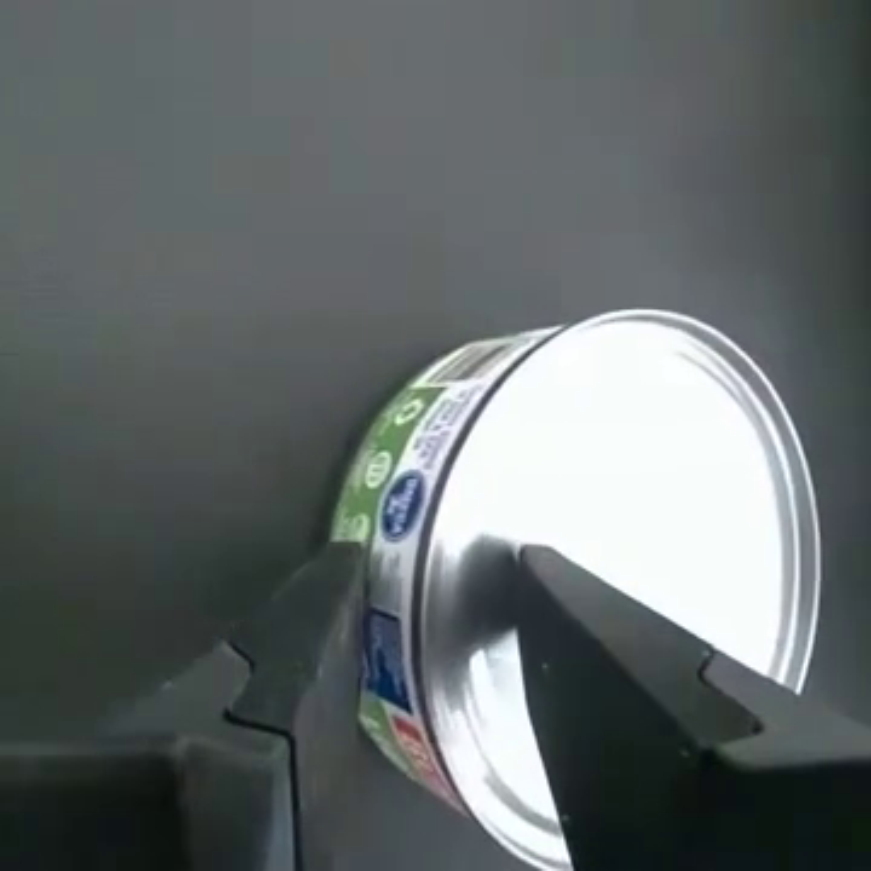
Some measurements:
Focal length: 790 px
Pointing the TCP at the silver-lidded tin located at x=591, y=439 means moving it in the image up.
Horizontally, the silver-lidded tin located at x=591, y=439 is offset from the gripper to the right.
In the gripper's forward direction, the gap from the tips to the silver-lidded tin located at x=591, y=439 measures 1.5 centimeters.
